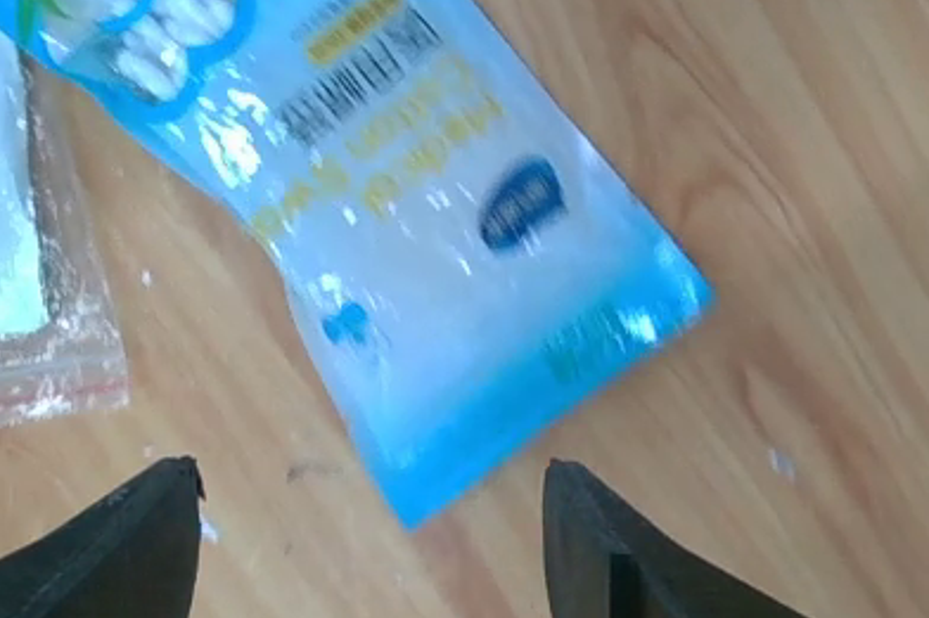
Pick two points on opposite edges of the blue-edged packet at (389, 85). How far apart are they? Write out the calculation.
Physical size ≈ 7.6 cm
Edges: (234, 215), (480, 10)
Size in pixels = √((480 - 234)² + (215 - 10)²) = 320 px
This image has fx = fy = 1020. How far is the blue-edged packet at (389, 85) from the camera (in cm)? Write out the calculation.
Depth = focal length · physical size / size in pixels = 1020 · 7.6 / 320 = 24.2 cm
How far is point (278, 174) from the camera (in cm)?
23.6
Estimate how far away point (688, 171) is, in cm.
24.2
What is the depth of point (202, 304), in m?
0.269
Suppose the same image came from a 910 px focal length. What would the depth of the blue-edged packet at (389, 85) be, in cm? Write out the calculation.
Depth = focal length · physical size / size in pixels = 910 · 7.6 / 320 = 21.6 cm
